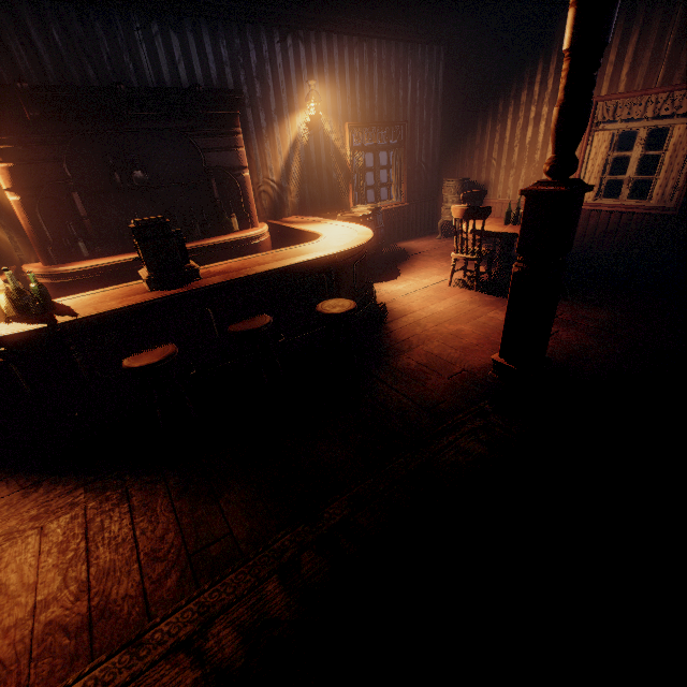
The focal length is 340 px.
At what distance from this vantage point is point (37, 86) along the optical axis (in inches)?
149

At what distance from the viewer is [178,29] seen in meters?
4.68

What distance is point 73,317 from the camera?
2.75m

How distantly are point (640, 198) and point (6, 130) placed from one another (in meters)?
16.5

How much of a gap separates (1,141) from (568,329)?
6784 millimetres

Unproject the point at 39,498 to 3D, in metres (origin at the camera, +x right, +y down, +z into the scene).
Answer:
(-2.16, 1.10, 2.43)

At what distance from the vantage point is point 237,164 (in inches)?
210

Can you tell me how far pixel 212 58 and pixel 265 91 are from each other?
862 mm

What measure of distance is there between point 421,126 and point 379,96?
4.28 feet

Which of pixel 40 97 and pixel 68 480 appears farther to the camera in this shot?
pixel 40 97

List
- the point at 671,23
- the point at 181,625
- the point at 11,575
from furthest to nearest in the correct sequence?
the point at 671,23 > the point at 11,575 > the point at 181,625

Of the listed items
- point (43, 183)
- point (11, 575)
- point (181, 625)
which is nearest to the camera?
point (181, 625)

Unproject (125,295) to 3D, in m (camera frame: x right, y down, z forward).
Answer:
(-2.01, -0.44, 3.16)

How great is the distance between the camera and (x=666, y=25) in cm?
466

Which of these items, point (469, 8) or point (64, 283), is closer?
point (64, 283)

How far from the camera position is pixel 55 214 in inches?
180

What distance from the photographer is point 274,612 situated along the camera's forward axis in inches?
66.2

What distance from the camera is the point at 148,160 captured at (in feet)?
16.3

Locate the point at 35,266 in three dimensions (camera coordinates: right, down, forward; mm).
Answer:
(-4015, -1002, 4484)

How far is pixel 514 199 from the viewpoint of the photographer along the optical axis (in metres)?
7.07

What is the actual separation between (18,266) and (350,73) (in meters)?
6.14

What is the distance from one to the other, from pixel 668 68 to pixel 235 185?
6.50 meters

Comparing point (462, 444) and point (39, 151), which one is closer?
point (462, 444)
